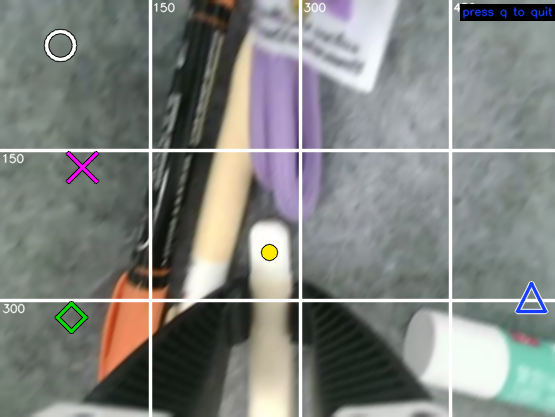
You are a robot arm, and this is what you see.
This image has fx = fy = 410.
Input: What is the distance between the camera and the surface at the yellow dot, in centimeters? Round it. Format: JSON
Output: {"result_cm": 12}
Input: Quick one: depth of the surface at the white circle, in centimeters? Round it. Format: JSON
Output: {"result_cm": 11}
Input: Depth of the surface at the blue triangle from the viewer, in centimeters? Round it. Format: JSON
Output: {"result_cm": 13}
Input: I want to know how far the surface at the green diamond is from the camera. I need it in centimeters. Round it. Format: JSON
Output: {"result_cm": 13}
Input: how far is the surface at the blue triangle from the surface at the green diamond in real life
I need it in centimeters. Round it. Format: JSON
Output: {"result_cm": 14}
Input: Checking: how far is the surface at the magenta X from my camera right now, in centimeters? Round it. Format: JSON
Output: {"result_cm": 12}
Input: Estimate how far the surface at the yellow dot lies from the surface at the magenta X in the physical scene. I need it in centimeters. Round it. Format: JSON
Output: {"result_cm": 6}
